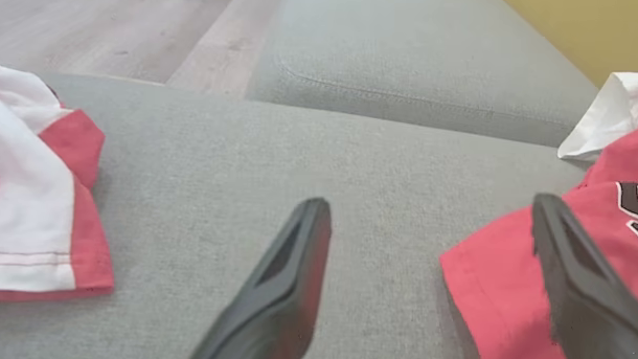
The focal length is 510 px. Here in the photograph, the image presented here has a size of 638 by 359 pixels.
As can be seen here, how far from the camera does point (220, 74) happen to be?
140.0cm

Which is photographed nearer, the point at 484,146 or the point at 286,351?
the point at 286,351

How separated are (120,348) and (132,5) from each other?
1.720 metres

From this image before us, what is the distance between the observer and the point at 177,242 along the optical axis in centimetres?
29.6

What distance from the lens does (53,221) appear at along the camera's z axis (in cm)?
26.2

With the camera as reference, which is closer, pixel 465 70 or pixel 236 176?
pixel 236 176

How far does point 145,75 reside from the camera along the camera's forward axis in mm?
1335

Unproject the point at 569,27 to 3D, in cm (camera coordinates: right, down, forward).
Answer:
(53.2, -32.8, 101.0)

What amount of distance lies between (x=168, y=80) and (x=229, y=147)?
3.315 ft

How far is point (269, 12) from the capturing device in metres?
1.948

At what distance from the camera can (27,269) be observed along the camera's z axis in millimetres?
247

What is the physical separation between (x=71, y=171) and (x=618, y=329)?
28.6 cm

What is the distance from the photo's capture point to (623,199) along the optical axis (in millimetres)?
323

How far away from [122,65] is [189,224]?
1173 mm

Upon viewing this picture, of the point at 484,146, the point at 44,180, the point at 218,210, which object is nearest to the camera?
the point at 44,180

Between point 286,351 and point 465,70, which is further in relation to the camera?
point 465,70

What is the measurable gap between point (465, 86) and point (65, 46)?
113.0 centimetres

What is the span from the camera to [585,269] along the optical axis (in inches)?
3.05

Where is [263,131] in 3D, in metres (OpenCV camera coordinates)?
(-0.042, -0.038, 0.422)

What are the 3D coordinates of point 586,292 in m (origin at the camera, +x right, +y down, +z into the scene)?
(0.040, 0.017, 0.072)

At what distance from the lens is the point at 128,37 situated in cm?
152.8

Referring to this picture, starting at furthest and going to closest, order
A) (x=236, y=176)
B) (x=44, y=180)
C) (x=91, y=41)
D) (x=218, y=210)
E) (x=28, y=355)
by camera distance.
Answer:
(x=91, y=41)
(x=236, y=176)
(x=218, y=210)
(x=44, y=180)
(x=28, y=355)

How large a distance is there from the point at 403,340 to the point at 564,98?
564 millimetres
